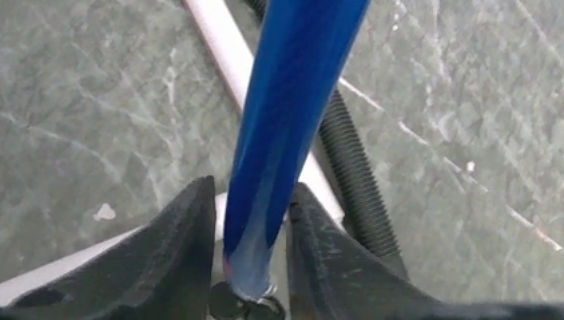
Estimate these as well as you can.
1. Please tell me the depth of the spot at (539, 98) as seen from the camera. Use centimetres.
46.6 centimetres
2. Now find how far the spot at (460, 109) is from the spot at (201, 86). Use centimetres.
19.9 centimetres
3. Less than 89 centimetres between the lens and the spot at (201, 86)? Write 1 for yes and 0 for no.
1
